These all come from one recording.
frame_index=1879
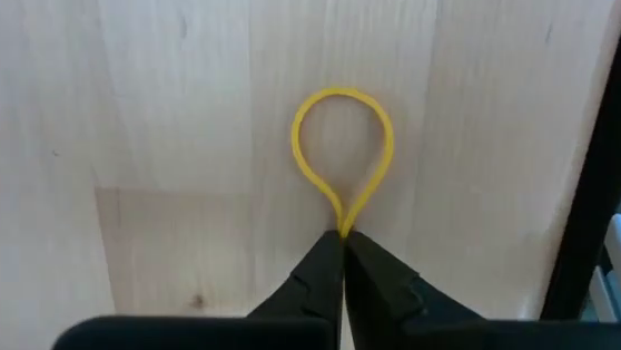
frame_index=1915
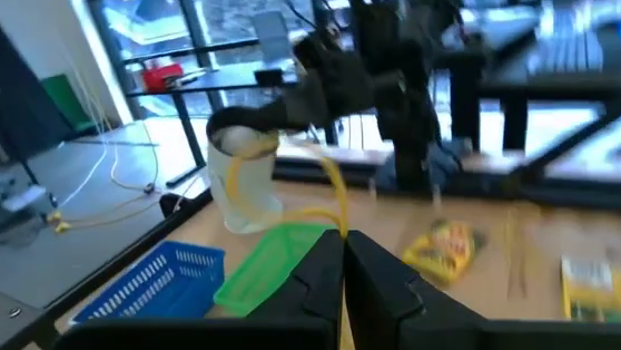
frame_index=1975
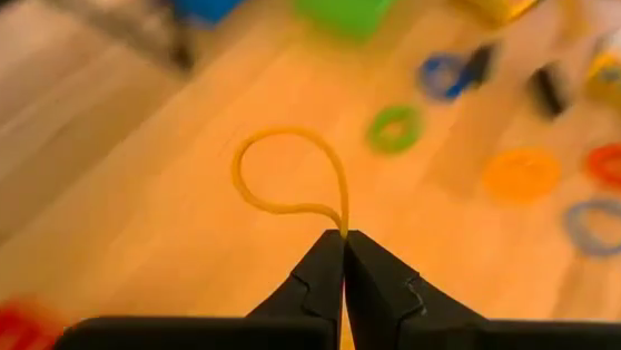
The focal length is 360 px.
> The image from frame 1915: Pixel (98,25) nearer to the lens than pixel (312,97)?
no
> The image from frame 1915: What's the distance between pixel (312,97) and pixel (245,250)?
about 0.277 metres
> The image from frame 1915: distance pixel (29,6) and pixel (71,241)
about 3.028 metres
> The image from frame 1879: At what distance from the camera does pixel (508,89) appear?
about 0.090 metres
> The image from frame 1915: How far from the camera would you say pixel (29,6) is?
about 3.806 metres
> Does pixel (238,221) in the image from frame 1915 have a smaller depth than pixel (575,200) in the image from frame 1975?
no
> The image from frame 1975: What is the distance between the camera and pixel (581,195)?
about 0.334 metres
